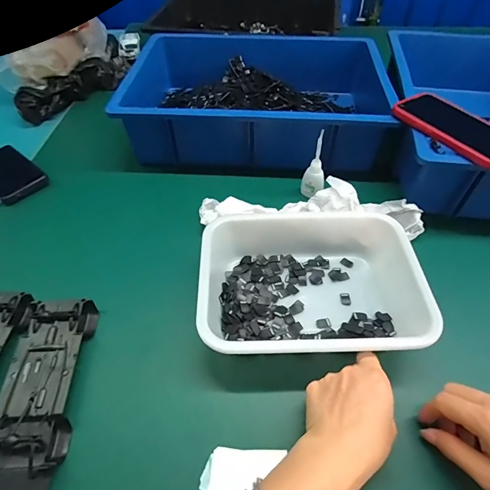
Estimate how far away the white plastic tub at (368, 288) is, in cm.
41.3
